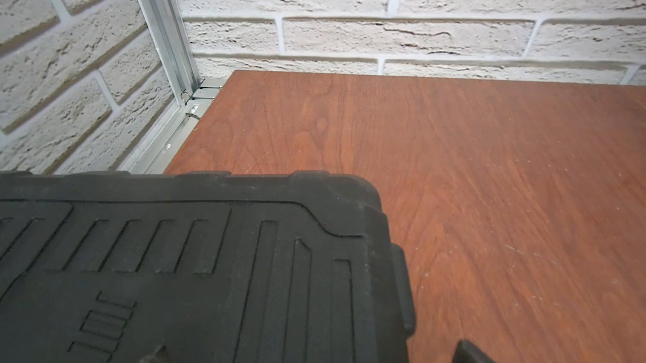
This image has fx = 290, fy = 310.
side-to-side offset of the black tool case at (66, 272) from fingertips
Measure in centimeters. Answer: 11.3 centimeters left.
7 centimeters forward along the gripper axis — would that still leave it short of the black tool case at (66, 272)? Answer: No.
